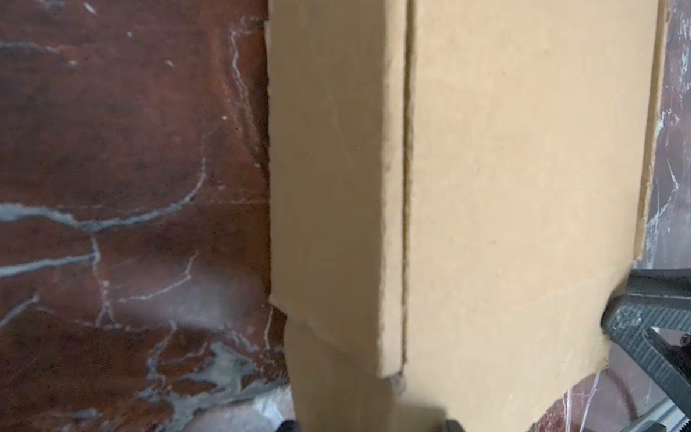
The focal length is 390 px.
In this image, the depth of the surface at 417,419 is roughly 8.7cm.
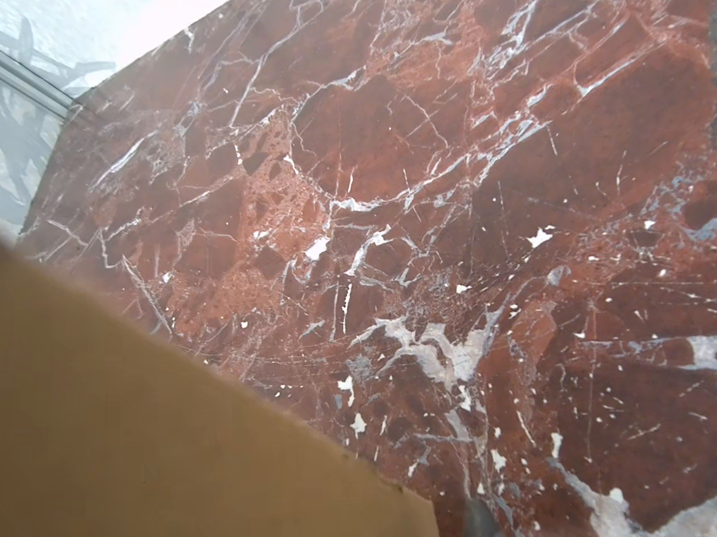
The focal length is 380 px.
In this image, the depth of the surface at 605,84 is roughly 21.0cm.
